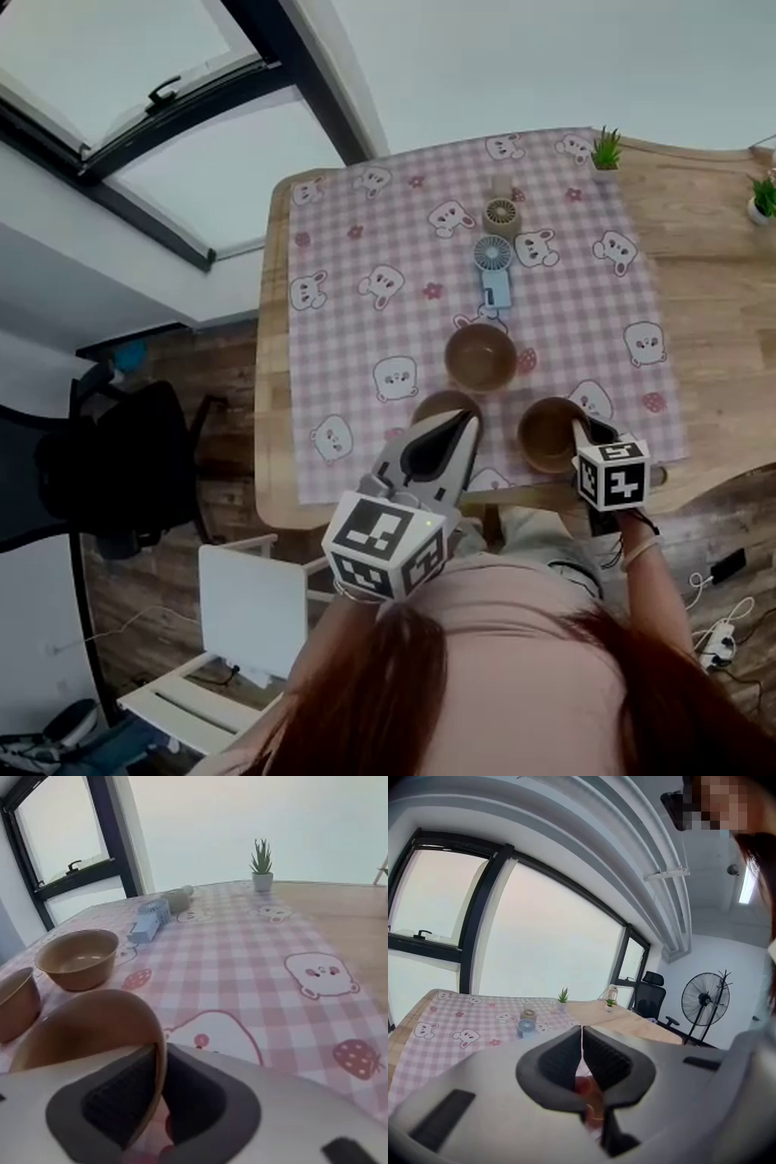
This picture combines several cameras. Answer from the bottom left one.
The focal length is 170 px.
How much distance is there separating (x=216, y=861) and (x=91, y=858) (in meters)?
0.787

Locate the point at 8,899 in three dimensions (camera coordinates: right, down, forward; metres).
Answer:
(-1.315, -0.507, 0.752)

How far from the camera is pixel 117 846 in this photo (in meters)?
0.717

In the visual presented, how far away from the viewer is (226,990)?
18.4cm

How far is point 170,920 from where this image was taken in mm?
367

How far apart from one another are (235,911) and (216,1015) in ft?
0.880

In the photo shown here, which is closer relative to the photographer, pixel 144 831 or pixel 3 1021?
pixel 3 1021

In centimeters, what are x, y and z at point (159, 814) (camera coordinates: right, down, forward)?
(-14.0, -79.6, 68.3)

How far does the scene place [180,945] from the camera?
0.273 m

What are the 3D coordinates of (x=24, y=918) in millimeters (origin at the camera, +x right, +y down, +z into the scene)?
(-1284, -387, 907)

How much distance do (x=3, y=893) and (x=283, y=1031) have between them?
162.7 cm

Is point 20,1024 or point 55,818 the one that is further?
point 55,818

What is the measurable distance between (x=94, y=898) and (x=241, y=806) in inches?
40.41

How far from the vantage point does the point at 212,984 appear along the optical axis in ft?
0.636

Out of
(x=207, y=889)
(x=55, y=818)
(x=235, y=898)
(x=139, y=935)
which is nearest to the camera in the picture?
(x=139, y=935)

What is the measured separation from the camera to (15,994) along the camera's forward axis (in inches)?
4.78

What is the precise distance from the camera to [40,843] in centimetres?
75.5

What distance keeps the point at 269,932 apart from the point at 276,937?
0.018 m

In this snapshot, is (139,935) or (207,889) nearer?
(139,935)

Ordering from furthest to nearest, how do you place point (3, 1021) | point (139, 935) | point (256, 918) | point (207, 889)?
point (207, 889) > point (256, 918) > point (139, 935) > point (3, 1021)

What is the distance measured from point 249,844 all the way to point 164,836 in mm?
438

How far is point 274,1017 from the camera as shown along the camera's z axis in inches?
5.94

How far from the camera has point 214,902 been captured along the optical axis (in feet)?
1.374
